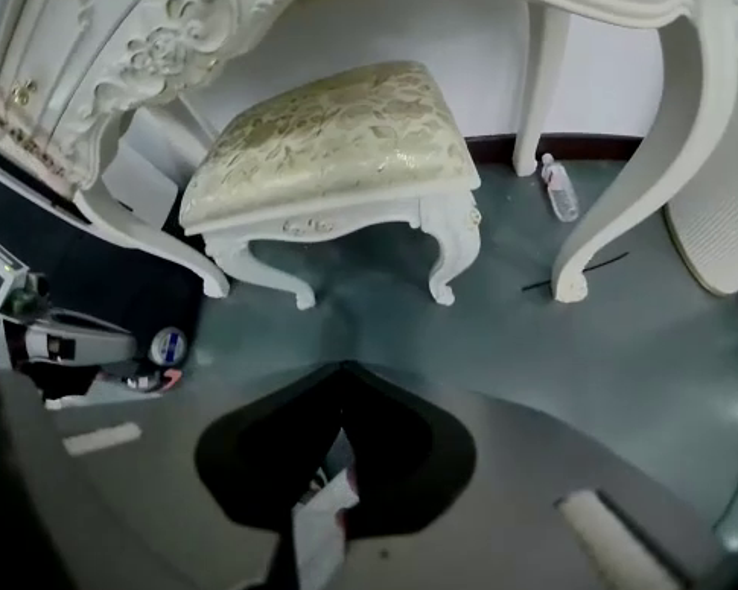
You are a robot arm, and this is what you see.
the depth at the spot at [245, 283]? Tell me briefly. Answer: Around 67.9 centimeters.
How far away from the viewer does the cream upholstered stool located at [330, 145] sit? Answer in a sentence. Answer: I'd estimate 17.8 centimeters.
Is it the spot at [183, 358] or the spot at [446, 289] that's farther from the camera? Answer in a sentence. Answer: I think the spot at [183, 358].
